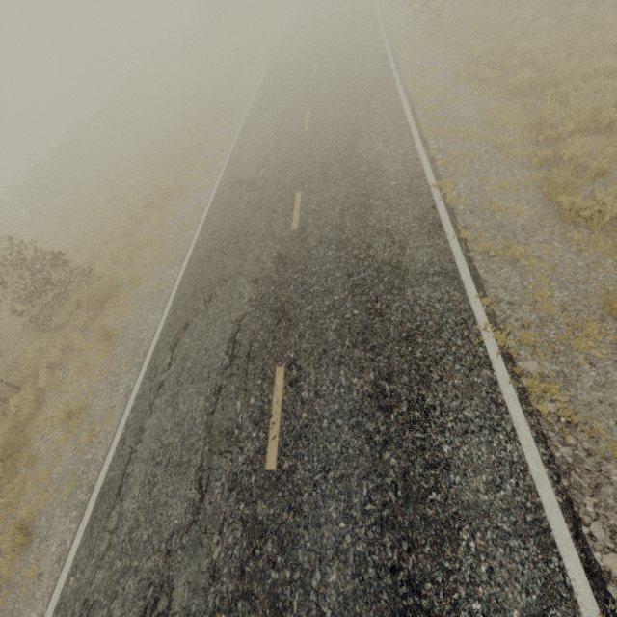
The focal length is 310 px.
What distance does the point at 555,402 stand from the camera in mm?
4348

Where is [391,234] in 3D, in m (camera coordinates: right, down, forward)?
(1.91, -1.69, 7.07)

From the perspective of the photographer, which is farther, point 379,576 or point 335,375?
point 335,375

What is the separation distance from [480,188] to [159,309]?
349 inches

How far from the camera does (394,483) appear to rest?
13.8 feet

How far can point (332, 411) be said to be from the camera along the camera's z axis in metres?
5.07

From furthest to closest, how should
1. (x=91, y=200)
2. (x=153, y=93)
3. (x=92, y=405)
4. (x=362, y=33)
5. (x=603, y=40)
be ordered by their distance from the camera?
(x=153, y=93), (x=362, y=33), (x=91, y=200), (x=603, y=40), (x=92, y=405)

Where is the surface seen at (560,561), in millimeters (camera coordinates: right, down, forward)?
(2745, 2756, 3359)

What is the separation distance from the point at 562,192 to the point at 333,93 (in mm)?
10460

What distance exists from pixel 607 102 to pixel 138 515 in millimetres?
13078

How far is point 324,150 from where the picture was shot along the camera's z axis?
34.1ft

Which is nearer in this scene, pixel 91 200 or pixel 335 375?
pixel 335 375

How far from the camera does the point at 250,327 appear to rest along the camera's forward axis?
22.2 ft

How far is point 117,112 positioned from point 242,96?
12.3 m

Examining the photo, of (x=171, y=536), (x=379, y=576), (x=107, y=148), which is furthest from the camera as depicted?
(x=107, y=148)

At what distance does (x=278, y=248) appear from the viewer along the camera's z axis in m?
8.10

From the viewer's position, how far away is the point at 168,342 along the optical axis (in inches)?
296

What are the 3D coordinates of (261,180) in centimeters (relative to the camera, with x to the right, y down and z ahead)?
(-162, -442, 1068)

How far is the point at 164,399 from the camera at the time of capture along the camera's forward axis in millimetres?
6473

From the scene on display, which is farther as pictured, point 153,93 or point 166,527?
point 153,93

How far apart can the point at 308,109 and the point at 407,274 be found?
1045cm

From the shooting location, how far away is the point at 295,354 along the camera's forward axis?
19.5 ft
